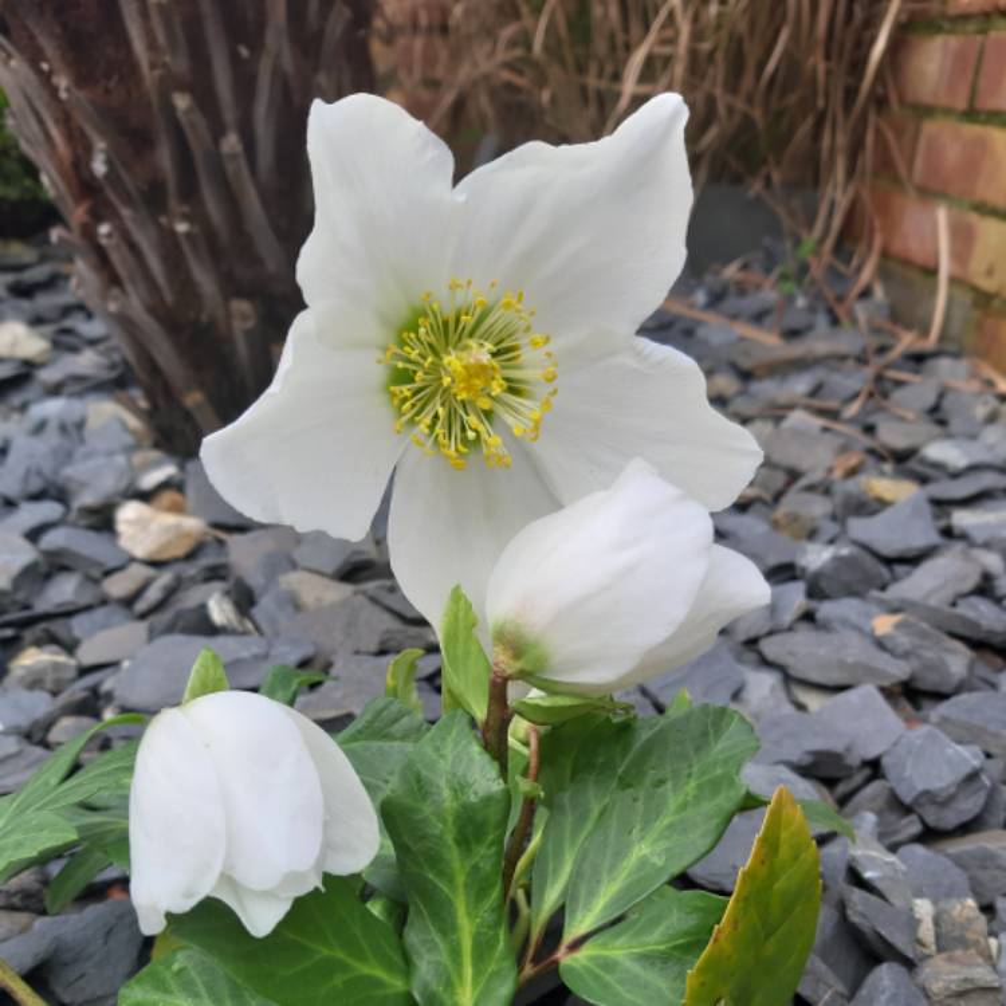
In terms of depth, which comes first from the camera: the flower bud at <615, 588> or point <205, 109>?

The flower bud at <615, 588>.

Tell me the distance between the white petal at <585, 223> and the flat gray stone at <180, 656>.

16.5 centimeters.

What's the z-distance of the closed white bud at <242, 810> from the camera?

22.4 centimeters.

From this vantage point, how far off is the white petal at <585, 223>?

26.2 centimeters.

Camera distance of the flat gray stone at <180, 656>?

38.5 centimeters.

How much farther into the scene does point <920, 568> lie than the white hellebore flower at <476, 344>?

16.6 centimeters.

